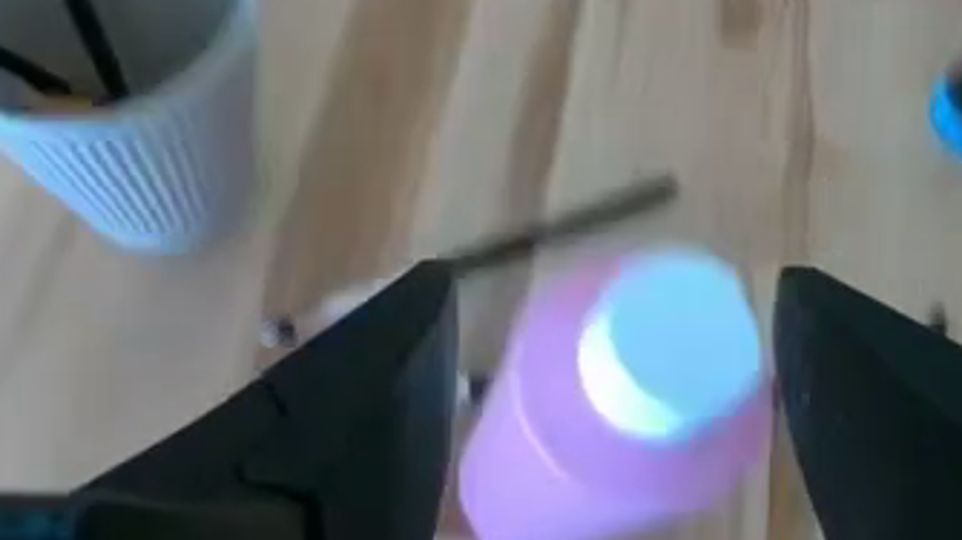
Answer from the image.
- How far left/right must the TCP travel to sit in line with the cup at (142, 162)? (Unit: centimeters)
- 10.9 cm to the left
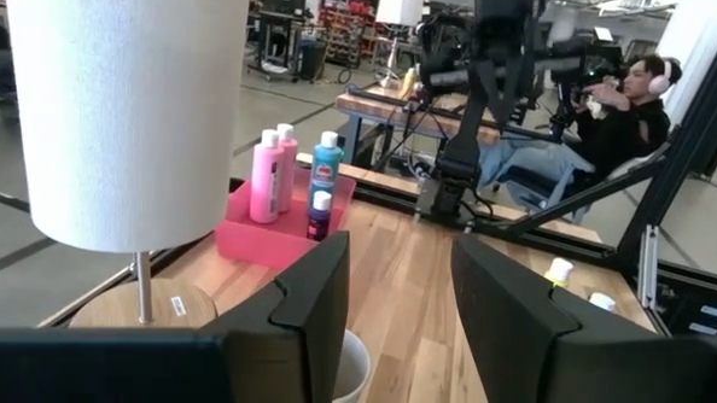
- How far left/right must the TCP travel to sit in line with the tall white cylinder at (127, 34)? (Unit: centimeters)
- 16.2 cm to the left
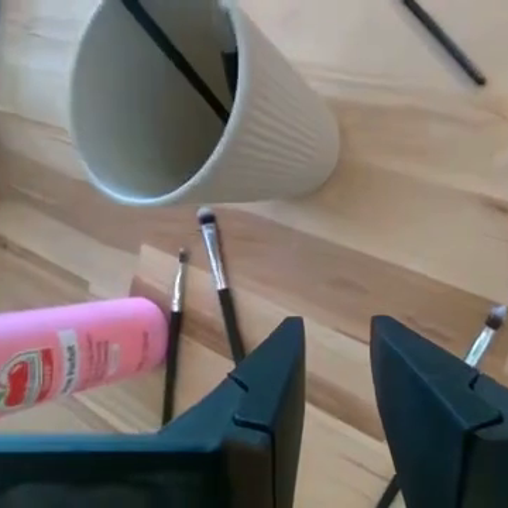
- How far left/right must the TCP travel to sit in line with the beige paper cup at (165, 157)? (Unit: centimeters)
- 6.9 cm to the left
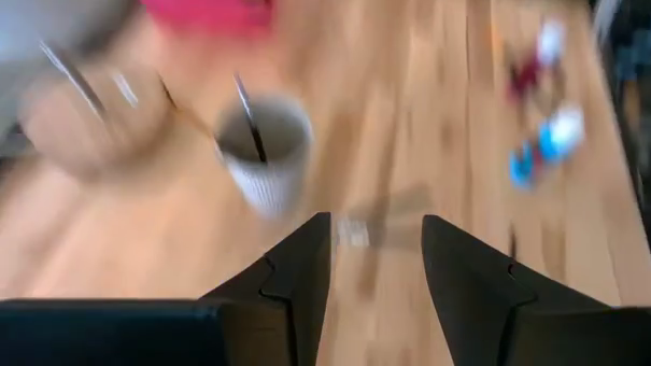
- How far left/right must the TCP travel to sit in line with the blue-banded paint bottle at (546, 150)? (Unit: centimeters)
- 20.8 cm to the right
